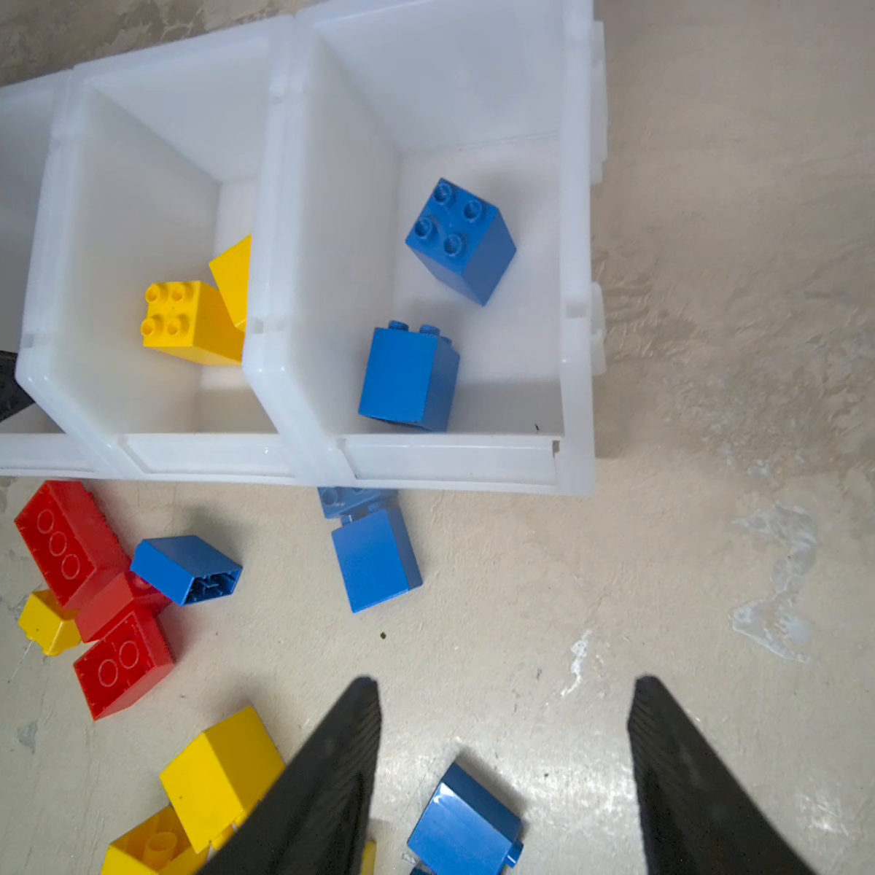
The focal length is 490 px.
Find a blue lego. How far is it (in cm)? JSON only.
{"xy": [462, 241], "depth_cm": 21.0}
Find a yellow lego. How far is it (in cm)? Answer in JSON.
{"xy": [229, 767], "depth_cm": 22.9}
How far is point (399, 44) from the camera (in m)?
0.202
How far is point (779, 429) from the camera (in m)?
0.211
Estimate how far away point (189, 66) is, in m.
0.217
